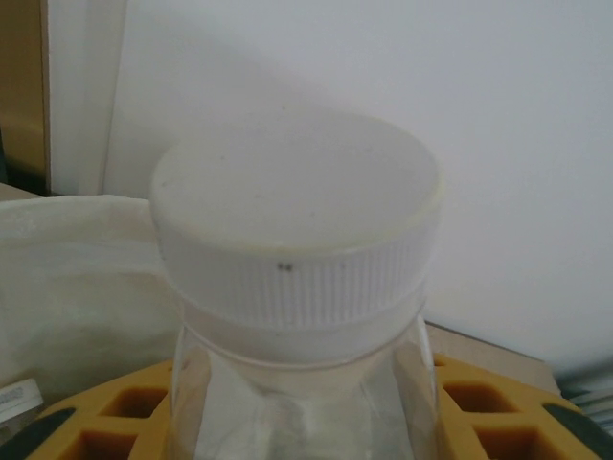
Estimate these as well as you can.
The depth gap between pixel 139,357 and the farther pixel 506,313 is 14.0 inches.
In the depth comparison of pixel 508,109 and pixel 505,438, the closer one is pixel 505,438.
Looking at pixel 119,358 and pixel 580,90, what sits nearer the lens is pixel 119,358.
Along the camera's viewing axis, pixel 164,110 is 15.3 inches out.
